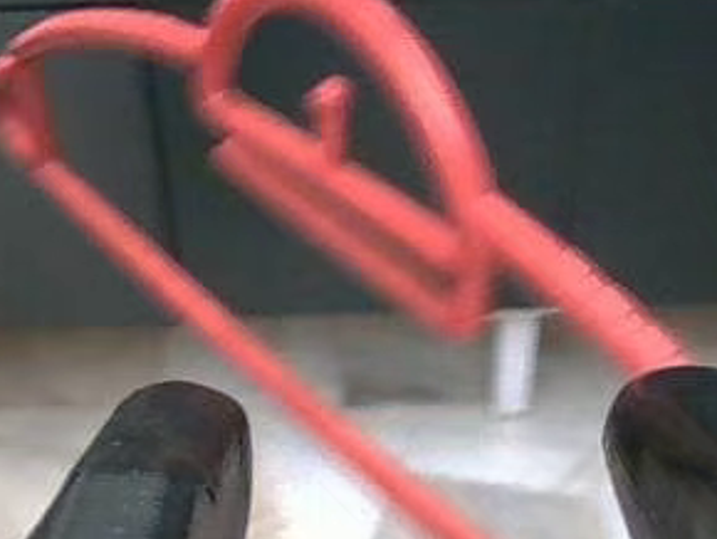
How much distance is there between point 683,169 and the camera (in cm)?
90.9

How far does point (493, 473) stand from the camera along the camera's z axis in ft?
3.640

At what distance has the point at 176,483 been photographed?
0.073 m

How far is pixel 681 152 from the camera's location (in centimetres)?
90.0

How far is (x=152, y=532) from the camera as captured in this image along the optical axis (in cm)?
6.6
